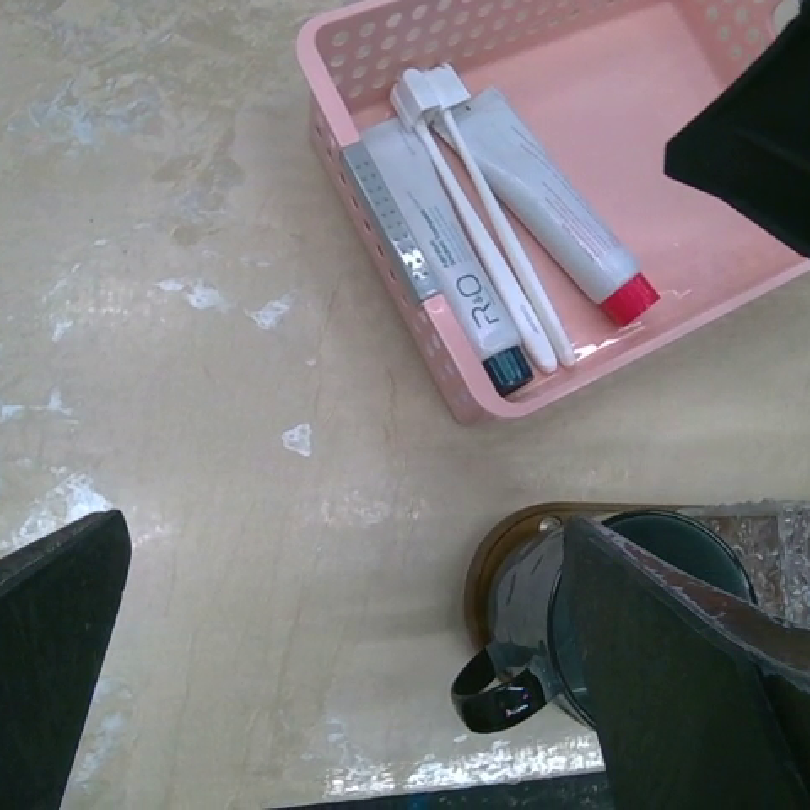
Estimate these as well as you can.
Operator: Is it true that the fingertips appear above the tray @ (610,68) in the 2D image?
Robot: No
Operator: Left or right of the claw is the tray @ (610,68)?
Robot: Right
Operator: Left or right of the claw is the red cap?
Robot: Right
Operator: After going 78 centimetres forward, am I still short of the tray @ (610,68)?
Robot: No
